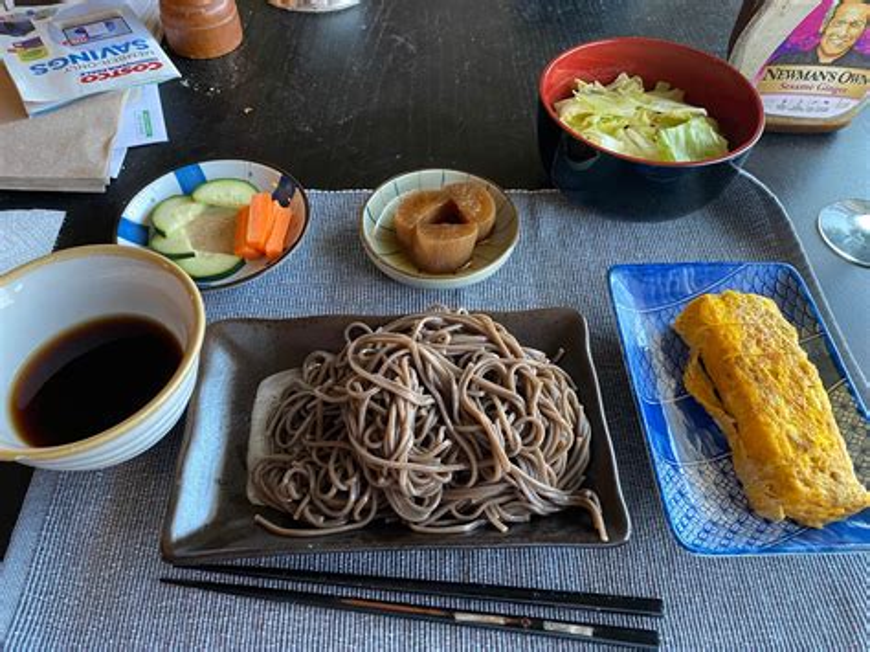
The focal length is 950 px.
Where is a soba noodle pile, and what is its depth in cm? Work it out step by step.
Pixel: (426, 432)
Edges: (268, 443), (588, 421)
Apparent size = sqrt((588 - 268)^2 + (443 - 421)^2) = 321 px
Physical size ≈ 15.0 cm
Depth = focal length * physical size / apparent size = 950 * 15.0 / 321 = 44.4 cm
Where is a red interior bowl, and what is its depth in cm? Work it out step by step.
Pixel: (670, 70)
Edges: (551, 61), (762, 107)
Apparent size = sqrt((762 - 551)^2 + (107 - 61)^2) = 216 px
Physical size ≈ 13.2 cm
Depth = focal length * physical size / apparent size = 950 * 13.2 / 216 = 58.1 cm
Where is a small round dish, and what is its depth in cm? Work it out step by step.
Pixel: (189, 182)
Edges: (122, 212), (307, 202)
Apparent size = sqrt((307 - 122)^2 + (212 - 202)^2) = 185 px
Physical size ≈ 11.0 cm
Depth = focal length * physical size / apparent size = 950 * 11.0 / 185 = 56.5 cm
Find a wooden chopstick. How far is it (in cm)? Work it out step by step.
Pixel: (456, 590)
Edges: (195, 568), (661, 608)
Apparent size = sqrt((661 - 195)^2 + (608 - 568)^2) = 468 px
Physical size ≈ 20.6 cm
Depth = focal length * physical size / apparent size = 950 * 20.6 / 468 = 41.8 cm
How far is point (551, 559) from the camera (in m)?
0.432
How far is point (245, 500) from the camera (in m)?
0.438
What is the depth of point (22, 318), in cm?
43.5
